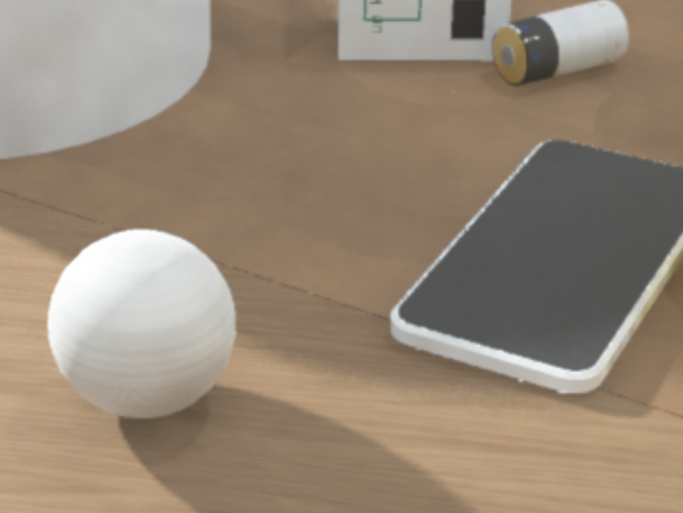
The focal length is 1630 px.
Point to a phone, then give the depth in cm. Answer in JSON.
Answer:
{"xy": [558, 266], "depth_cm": 54.3}

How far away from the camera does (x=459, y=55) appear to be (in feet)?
2.276

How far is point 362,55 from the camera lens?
0.693m

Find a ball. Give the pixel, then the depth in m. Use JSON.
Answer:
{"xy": [142, 324], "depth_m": 0.449}

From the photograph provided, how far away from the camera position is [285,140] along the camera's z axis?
0.634 meters

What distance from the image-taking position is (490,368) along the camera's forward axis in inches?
19.84

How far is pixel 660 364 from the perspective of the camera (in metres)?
0.511

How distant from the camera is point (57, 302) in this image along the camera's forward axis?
18.24 inches
